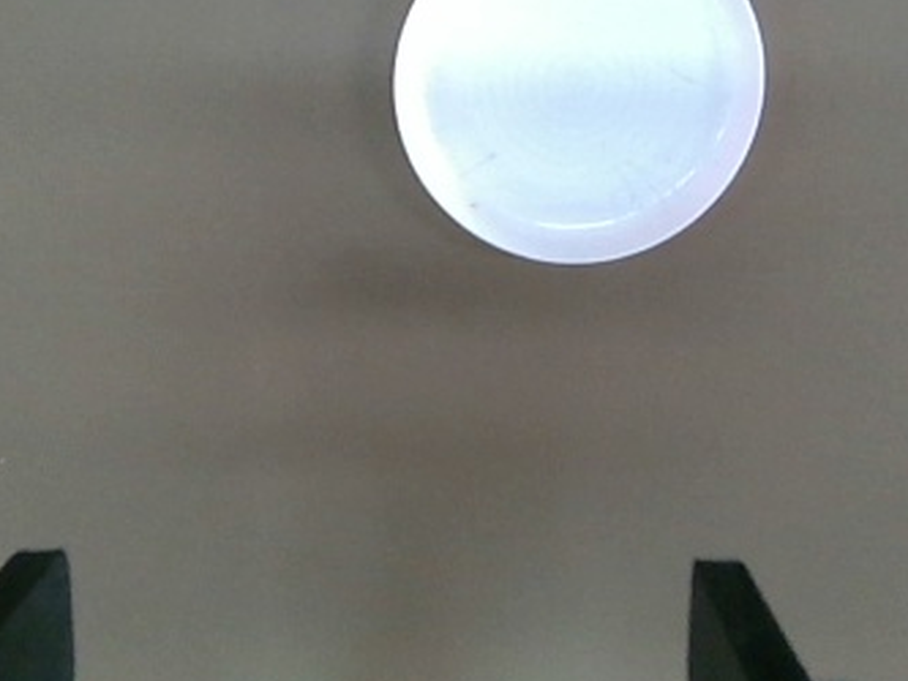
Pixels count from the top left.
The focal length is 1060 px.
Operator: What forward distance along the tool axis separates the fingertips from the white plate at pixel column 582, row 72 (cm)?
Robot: 39.0 centimeters
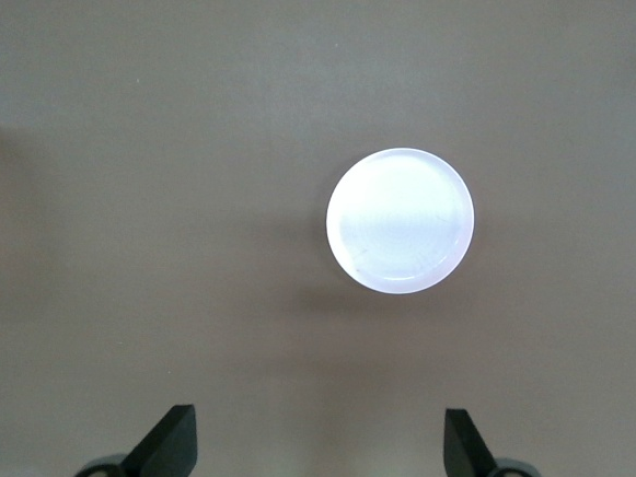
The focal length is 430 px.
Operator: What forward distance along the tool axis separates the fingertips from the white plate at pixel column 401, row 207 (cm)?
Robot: 39.2 centimeters
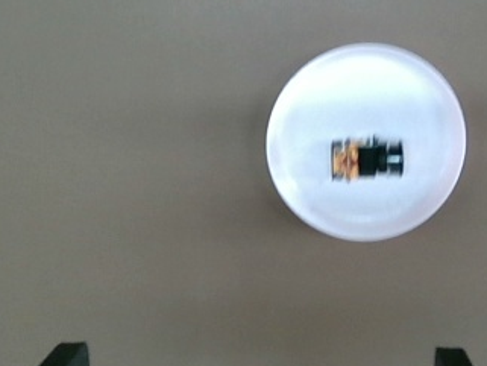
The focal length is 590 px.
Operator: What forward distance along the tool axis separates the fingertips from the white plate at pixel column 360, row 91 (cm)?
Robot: 39.7 centimeters
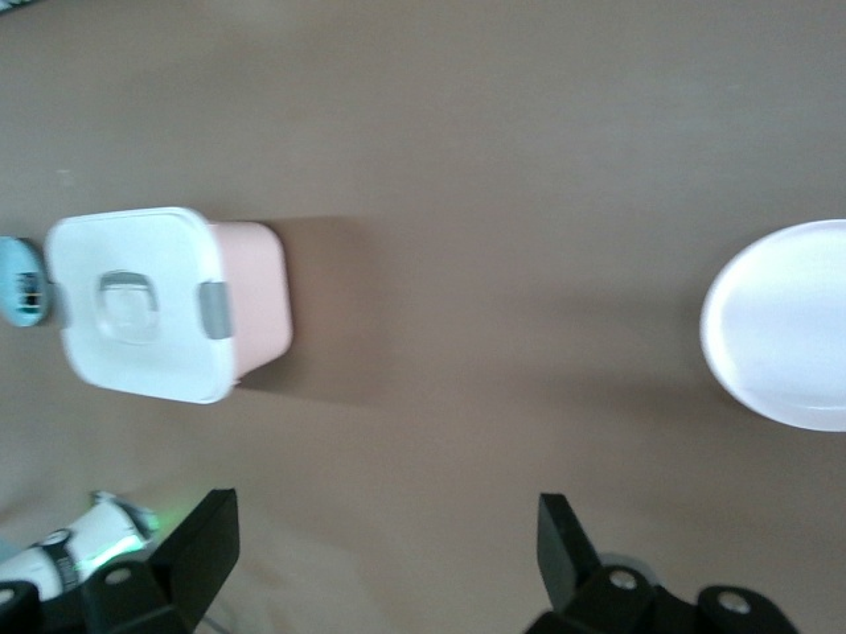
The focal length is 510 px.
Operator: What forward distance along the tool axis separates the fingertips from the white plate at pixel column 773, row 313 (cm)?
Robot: 30.0 centimeters
